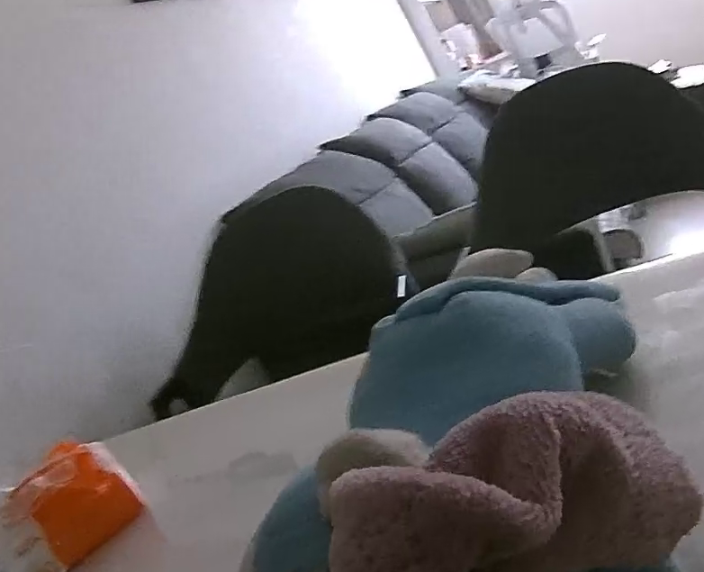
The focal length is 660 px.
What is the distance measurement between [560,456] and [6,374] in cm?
108.6

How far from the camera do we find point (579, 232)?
1209 mm

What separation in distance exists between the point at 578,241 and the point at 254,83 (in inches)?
47.62

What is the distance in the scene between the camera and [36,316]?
110.3 cm

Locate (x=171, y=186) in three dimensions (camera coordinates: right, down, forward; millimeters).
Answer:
(-420, -245, 1539)

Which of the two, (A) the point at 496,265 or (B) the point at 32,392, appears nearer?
(A) the point at 496,265

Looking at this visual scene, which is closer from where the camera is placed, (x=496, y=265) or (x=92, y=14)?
(x=496, y=265)

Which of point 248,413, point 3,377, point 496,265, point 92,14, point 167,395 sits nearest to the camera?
point 496,265

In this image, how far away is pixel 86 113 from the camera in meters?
1.359

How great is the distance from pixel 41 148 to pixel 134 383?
0.508 metres

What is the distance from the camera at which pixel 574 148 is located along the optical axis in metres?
1.084

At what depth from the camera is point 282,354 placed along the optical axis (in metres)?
1.335

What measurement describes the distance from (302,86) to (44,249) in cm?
134.9

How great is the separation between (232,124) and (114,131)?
0.470 meters

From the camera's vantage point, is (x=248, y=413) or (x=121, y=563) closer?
(x=121, y=563)

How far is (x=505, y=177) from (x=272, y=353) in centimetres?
56.7

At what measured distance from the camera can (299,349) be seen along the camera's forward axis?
131.6 centimetres

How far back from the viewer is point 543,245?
120.6cm

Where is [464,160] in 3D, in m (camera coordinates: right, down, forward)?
(0.424, -0.494, 2.567)

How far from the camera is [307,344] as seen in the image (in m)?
1.292

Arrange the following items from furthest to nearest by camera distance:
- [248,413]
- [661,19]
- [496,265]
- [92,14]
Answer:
[661,19] → [92,14] → [248,413] → [496,265]

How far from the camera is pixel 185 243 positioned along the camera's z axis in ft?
4.978

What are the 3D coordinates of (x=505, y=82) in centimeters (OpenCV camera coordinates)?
(73.8, -103.9, 320.7)
